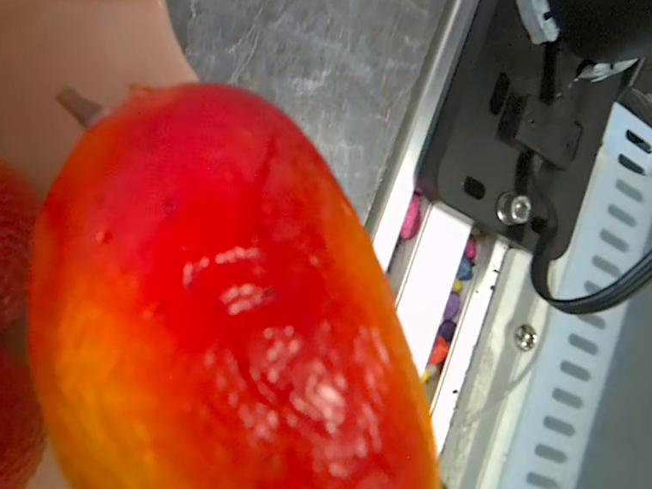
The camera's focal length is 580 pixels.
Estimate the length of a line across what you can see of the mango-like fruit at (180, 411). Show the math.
Physical size ≈ 3.9 cm
Edges: (56, 451), (404, 340)
Size in the image = √((404 − 56)² + (451 − 340)²) = 365 px
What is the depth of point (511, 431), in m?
0.227
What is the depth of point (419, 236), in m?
0.214
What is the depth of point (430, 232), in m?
0.215
